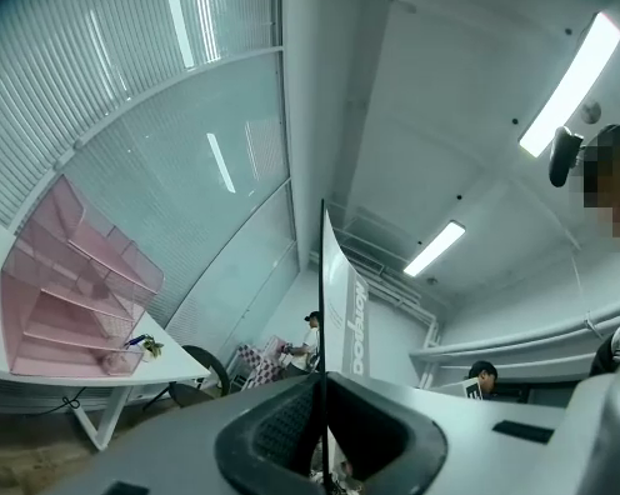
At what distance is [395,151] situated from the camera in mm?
2007

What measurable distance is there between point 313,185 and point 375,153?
0.868m

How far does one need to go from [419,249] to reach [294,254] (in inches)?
81.68

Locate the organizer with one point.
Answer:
(69, 293)

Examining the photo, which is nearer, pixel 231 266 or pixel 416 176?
pixel 231 266

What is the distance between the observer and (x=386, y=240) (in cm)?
320.1

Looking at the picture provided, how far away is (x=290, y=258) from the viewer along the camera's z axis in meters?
2.863

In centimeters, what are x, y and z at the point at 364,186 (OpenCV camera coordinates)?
(77.4, -89.0, 264.6)

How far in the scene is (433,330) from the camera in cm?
288.0

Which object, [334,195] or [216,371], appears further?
[334,195]

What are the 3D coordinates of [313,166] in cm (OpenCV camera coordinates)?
(3.0, -90.3, 206.2)

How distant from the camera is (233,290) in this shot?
1728 millimetres

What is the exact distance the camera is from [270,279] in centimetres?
247.2

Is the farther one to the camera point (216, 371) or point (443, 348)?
point (443, 348)

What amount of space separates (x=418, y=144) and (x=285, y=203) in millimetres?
1582

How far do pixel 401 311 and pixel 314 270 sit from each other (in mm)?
1972

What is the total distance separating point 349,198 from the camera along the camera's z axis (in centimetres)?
296.5

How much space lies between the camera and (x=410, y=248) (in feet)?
9.849

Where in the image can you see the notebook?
(333, 318)
